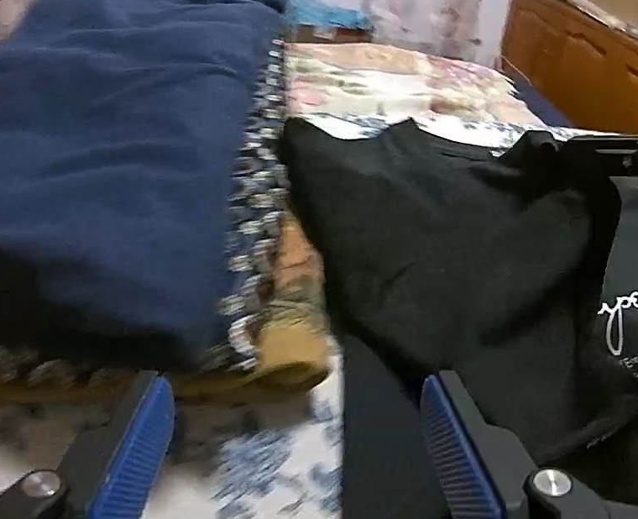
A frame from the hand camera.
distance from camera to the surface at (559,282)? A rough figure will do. Close to 0.24 meters.
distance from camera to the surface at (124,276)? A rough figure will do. Close to 0.14 meters.
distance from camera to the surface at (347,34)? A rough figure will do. Close to 1.88 meters.
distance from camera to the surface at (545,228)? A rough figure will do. Close to 0.26 meters.
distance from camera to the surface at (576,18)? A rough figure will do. Close to 1.70 meters.
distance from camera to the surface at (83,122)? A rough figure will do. Close to 0.18 meters.
